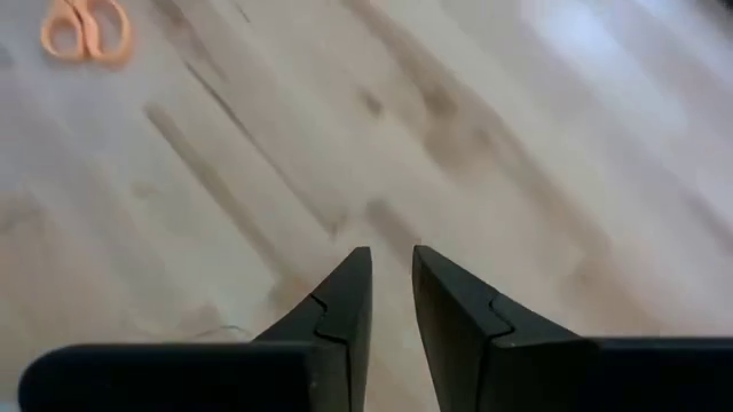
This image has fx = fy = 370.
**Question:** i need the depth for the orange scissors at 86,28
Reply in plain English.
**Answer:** 10 inches from the camera.

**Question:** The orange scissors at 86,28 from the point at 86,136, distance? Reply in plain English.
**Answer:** They're about 3 inches apart.

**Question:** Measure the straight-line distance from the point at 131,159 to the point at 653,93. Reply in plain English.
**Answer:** Looks like 15 inches.

